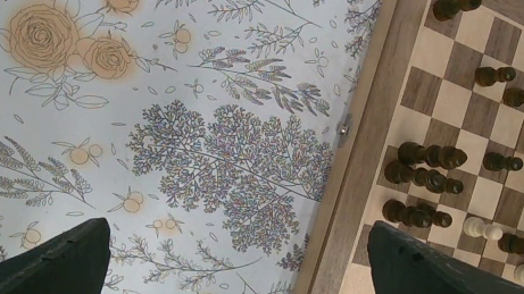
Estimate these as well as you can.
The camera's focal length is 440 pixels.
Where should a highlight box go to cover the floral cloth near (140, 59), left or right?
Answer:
left
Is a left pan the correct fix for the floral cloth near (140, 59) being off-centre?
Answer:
yes
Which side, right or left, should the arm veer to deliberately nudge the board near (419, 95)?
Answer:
right
